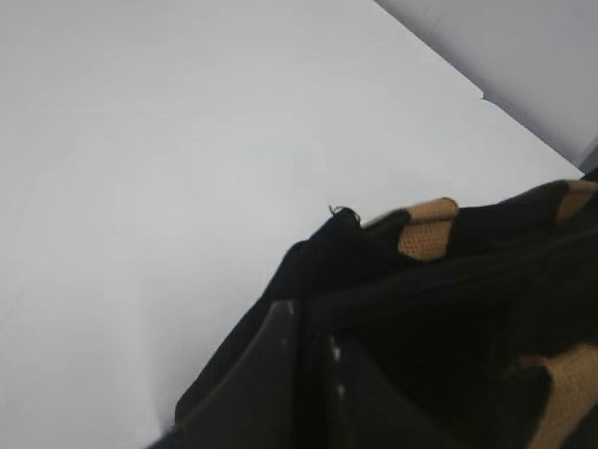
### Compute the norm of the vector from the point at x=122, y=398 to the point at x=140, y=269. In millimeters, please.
85 millimeters

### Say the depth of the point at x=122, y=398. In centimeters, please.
25.1 centimeters

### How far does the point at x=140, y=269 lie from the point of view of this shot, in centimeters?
31.0 centimeters

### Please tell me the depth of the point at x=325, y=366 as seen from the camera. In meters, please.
0.088 meters

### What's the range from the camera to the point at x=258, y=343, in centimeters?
9.5 centimeters

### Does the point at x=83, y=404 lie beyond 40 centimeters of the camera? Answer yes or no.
no

